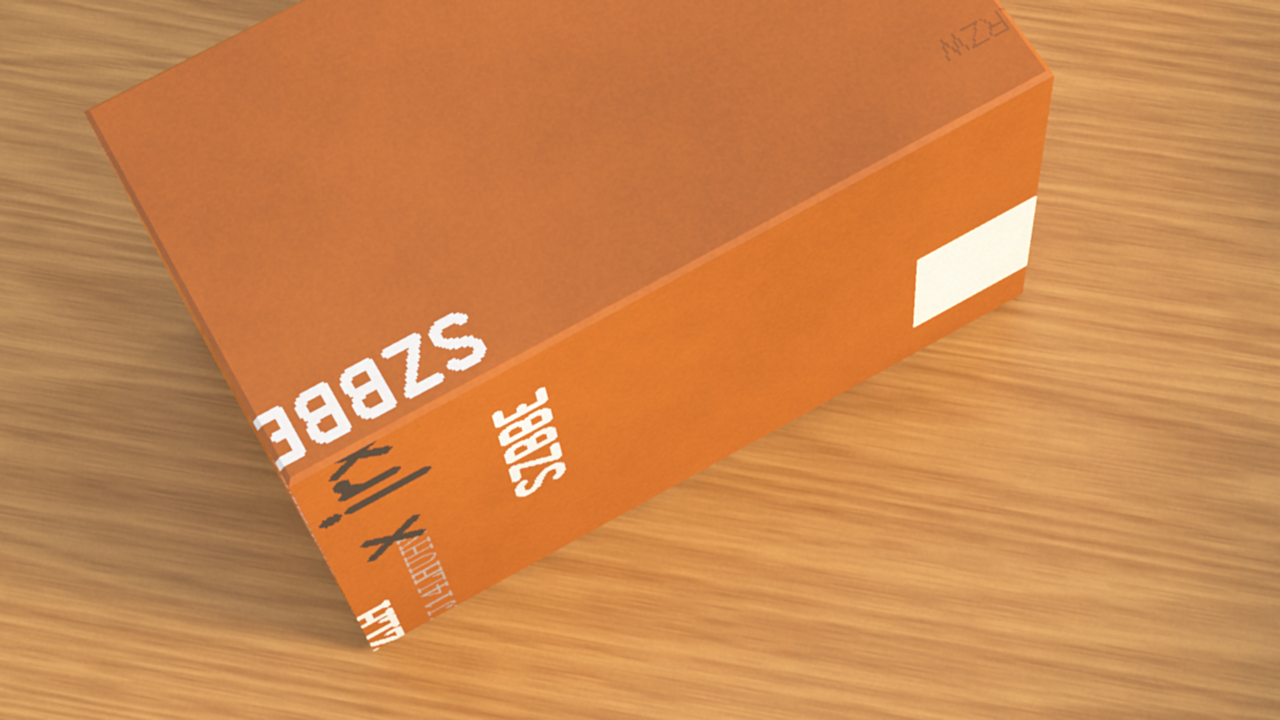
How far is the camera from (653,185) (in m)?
0.364

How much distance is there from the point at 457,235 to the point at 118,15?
130 mm

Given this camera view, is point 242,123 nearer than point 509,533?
Yes

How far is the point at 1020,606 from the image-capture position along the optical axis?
411mm

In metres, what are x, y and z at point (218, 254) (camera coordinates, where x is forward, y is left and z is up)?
(0.364, 0.058, 0.014)

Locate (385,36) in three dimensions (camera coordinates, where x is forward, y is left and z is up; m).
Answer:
(0.377, 0.036, 0.046)

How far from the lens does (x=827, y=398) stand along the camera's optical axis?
0.425 m

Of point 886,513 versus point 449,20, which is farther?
point 886,513

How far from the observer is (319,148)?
0.370m

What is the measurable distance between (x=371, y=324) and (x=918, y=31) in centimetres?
8.6

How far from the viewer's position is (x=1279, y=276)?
1.414ft

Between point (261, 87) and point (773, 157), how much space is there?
0.073 m

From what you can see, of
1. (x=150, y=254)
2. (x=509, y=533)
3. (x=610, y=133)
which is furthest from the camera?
(x=150, y=254)

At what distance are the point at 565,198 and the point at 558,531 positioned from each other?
0.069 m

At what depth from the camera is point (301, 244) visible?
0.364 meters

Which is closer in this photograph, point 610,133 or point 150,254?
point 610,133

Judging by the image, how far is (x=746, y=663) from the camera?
41.0 centimetres

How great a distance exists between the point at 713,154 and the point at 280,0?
0.128m

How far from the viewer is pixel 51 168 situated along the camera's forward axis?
45.5cm

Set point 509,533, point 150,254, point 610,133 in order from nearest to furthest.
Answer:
point 610,133 → point 509,533 → point 150,254

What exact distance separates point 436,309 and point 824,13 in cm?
6.9

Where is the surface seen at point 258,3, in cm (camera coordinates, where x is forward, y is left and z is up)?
(46.5, 6.7, 6.2)

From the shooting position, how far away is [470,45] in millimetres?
375
